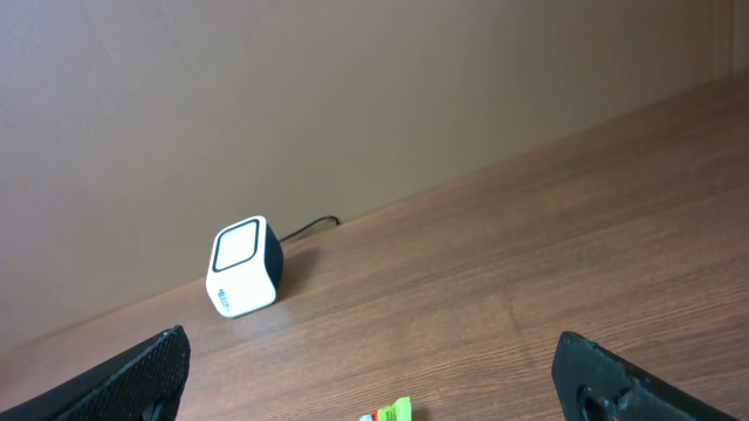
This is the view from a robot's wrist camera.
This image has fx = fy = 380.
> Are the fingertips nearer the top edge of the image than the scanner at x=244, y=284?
no
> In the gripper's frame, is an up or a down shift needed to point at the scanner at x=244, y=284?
down
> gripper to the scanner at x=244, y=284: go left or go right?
left
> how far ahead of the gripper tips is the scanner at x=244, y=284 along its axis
roughly 33.6 cm
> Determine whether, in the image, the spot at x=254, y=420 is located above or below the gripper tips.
below
